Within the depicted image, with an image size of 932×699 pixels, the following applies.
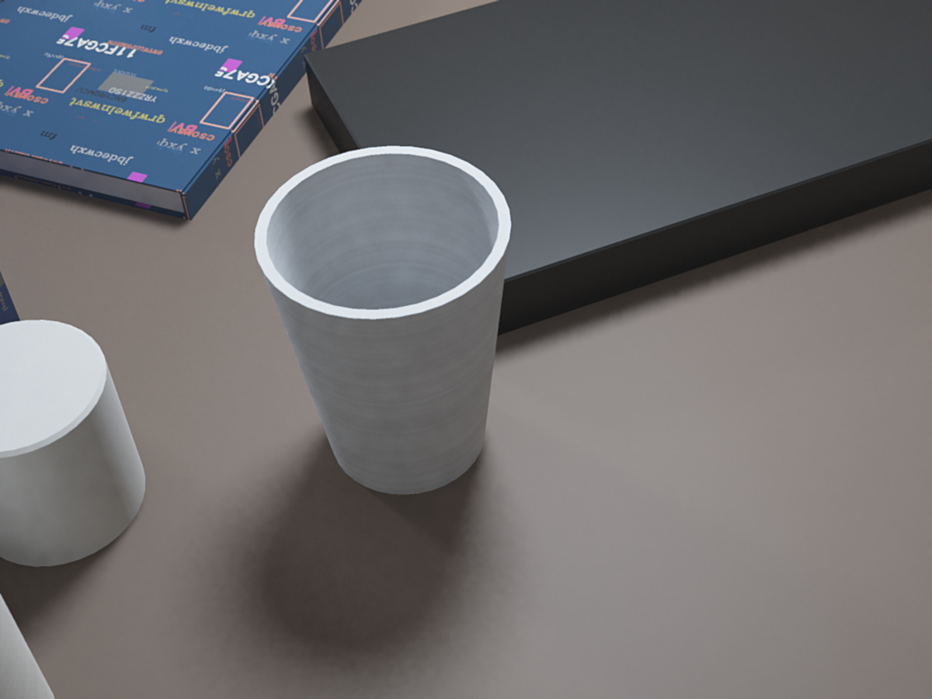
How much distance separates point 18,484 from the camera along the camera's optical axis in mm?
368

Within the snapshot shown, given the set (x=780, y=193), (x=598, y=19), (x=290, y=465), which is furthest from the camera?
(x=598, y=19)

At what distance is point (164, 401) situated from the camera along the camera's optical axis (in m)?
0.44

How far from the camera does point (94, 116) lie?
520 millimetres

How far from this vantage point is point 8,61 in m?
0.55

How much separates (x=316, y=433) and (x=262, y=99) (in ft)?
0.52

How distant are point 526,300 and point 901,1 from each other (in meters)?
0.20

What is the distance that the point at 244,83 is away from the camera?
0.53 m

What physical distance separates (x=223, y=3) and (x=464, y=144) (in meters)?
0.15

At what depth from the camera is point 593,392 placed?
0.43 m

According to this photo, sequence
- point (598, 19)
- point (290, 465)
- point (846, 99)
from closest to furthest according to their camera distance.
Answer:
point (290, 465) → point (846, 99) → point (598, 19)

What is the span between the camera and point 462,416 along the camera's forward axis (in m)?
0.39

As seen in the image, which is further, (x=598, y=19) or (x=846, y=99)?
(x=598, y=19)

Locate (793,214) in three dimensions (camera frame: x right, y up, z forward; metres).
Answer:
(0.110, 0.045, 0.467)

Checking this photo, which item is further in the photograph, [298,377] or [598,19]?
[598,19]

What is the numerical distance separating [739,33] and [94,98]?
24.3 cm

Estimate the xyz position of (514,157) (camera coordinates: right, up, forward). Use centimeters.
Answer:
(1.6, 6.5, 47.4)

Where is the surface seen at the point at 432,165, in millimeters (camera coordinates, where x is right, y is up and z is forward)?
(-9, 51, 383)

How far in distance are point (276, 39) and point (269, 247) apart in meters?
0.21

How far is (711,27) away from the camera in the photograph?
520 millimetres

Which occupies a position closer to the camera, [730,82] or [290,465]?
[290,465]

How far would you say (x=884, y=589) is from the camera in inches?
14.87

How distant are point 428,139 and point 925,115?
0.560ft
